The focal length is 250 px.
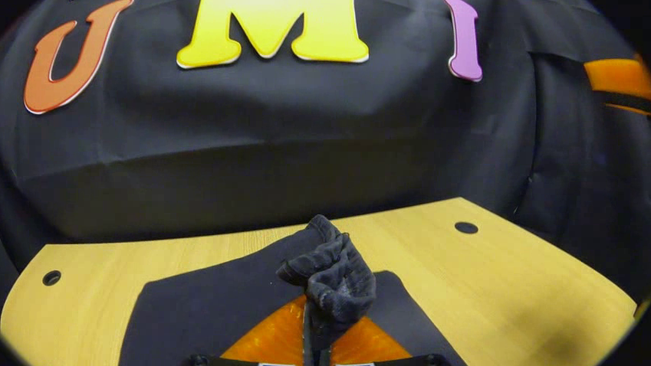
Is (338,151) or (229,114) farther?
(338,151)

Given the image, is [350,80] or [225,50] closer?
[225,50]

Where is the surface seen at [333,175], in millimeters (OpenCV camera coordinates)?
(15, -15, 438)

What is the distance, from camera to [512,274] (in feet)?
0.875

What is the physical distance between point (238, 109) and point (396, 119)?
27.9 cm

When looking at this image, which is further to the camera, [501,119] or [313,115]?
[501,119]

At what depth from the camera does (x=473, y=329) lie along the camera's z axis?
0.189m

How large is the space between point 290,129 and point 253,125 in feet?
0.197

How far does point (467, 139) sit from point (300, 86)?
403mm

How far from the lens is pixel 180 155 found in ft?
1.137

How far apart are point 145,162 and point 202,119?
5.16 inches

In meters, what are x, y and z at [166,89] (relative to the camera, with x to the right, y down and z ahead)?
(-0.253, -0.176, 0.308)

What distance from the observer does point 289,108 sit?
37.5cm

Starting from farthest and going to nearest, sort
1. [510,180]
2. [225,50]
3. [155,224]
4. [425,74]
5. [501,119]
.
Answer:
[510,180] > [501,119] > [425,74] > [155,224] > [225,50]

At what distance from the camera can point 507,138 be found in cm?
54.7

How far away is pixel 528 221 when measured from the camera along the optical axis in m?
0.591

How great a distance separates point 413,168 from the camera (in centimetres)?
48.5

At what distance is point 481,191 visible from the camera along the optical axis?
22.85 inches

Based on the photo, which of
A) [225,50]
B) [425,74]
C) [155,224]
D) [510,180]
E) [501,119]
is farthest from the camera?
[510,180]

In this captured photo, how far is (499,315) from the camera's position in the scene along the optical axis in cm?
19.9

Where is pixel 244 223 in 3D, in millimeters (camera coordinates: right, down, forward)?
(-147, 83, 423)

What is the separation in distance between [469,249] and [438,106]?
1.071ft

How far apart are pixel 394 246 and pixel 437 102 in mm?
339
